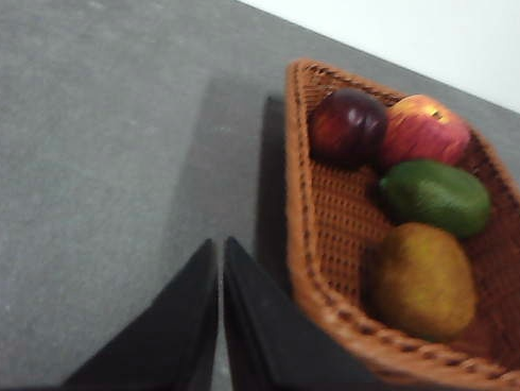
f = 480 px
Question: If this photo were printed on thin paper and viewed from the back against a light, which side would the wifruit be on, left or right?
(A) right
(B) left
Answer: (B)

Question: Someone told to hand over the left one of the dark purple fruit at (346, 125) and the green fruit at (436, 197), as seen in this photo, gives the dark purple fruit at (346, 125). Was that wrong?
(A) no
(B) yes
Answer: (A)

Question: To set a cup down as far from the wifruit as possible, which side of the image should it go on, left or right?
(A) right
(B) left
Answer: (B)

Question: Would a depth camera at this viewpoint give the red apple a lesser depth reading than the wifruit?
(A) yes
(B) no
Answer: (B)

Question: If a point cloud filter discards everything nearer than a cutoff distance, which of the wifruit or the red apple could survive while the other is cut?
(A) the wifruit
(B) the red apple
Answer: (B)

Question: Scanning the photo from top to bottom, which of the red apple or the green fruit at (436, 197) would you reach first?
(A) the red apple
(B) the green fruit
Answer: (A)

